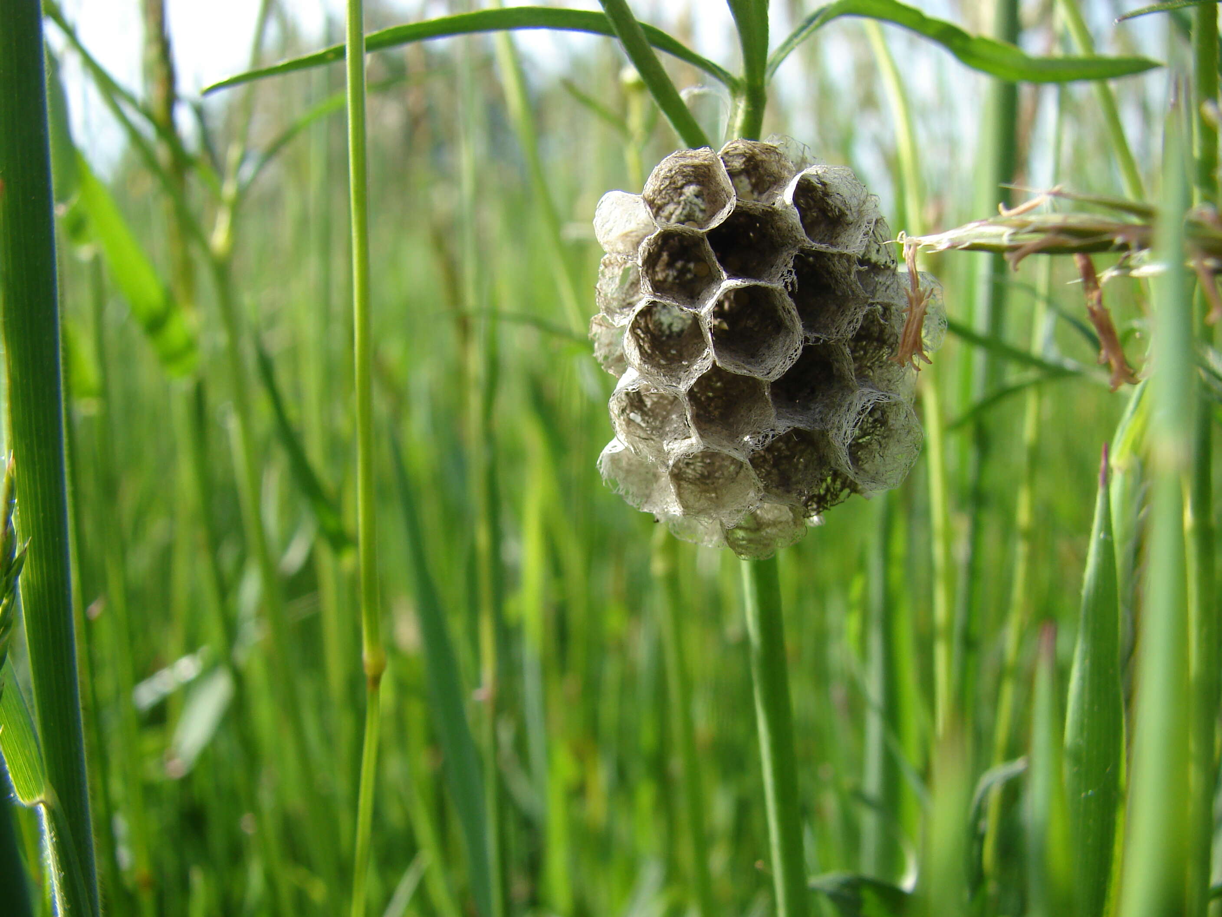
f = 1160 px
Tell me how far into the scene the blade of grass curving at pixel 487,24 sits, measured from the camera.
That's 0.070 m.

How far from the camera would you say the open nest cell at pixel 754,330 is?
Roughly 0.074 m from the viewpoint.

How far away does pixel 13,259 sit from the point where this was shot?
Pixel 13,259 sits about 0.061 m away.

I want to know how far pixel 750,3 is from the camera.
Roughly 0.064 m.

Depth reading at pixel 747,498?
About 0.068 m.

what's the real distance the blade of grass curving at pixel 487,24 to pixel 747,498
Looks like 0.032 m.

